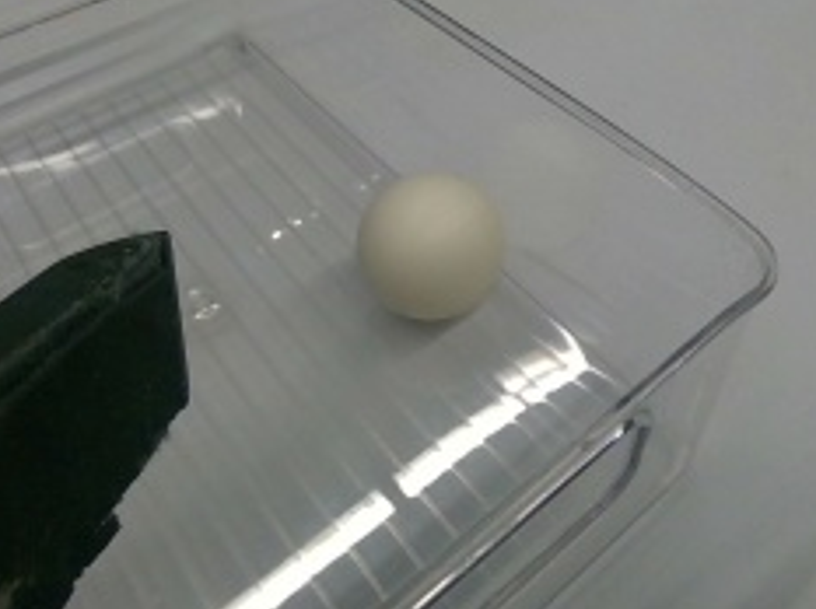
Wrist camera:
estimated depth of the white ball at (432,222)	20.1 cm.
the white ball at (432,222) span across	3.9 cm.
